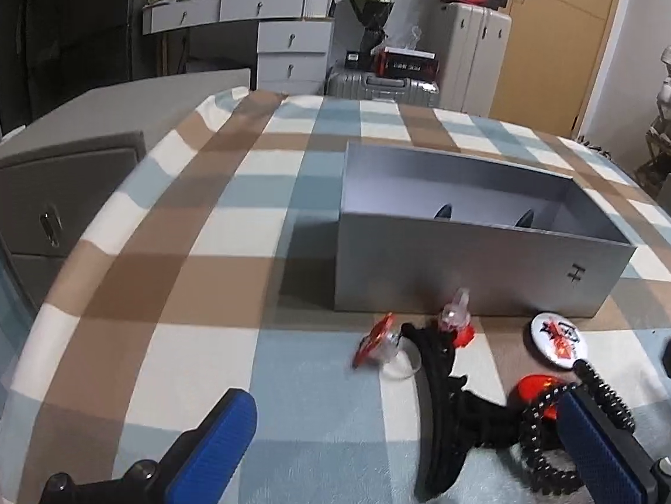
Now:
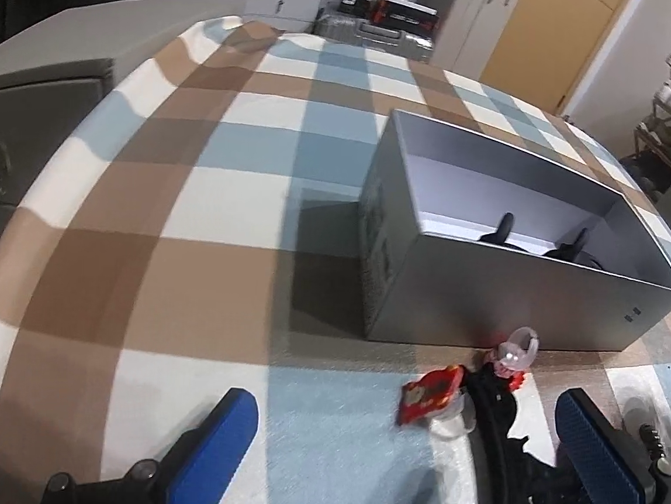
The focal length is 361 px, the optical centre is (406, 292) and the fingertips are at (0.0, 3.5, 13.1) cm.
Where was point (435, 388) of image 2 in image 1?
[375, 333]
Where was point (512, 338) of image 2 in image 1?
[454, 299]
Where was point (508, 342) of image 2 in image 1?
[451, 303]
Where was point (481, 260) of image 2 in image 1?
[409, 232]
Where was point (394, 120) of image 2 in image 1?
[349, 151]
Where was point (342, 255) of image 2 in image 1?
[323, 257]
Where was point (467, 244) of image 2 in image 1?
[390, 218]
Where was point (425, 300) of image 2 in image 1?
[372, 272]
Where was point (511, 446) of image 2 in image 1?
[450, 384]
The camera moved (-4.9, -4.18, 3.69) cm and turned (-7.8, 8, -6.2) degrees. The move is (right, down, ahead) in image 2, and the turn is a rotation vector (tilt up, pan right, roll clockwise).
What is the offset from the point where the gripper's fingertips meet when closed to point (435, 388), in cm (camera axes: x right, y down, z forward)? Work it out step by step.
Match in image 1: (375, 333)
Lens distortion: small
Corrected for the turn = (375, 333) rotated by (7.8, -8, 6.2) degrees = (322, 278)
Parallax in x = 322 - 435 = -113 px
Pixels from centre = 322 - 406 = -84 px
Depth = (focal length · move right - pixels from centre · move ahead) / parallax = (361 · (-4.9) - (-84) · 3.69) / (-113) = (-1768.9 - (-309.96)) / (-113) = -1458.94 / (-113) = 12.9 cm
Right of the camera = (x - centre x) · depth / focal length = (435 - 406) · 12.9 / 361 = 1.0 cm
Down from the camera = (y - centre y) · depth / focal length = (388 - 292) · 12.9 / 361 = 3.4 cm
Offset = (right, down, depth) - fingertips = (1.0, 3.4, 12.9) - (0.0, 3.5, 13.1) = (1.0, -0.1, -0.2) cm
Is that point where the fingertips would close? yes
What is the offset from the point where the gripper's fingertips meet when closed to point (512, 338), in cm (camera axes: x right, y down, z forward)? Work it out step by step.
Match in image 1: (454, 299)
Lens distortion: small
Corrected for the turn = (454, 299) rotated by (7.8, -8, 6.2) degrees = (405, 252)
Parallax in x = 405 - 512 = -107 px
Pixels from centre = 405 - 406 = -1 px
Depth = (focal length · move right - pixels from centre · move ahead) / parallax = (361 · (-4.9) - (-1) · 3.69) / (-107) = (-1768.9 - (-3.69)) / (-107) = -1765.21 / (-107) = 16.5 cm
Right of the camera ≈ 5.0 cm
Down from the camera ≈ 2.2 cm
Offset = (right, down, depth) - fingertips = (5.0, 2.2, 16.5) - (0.0, 3.5, 13.1) = (5.0, -1.3, 3.4) cm
Is that point where the fingertips would close? no
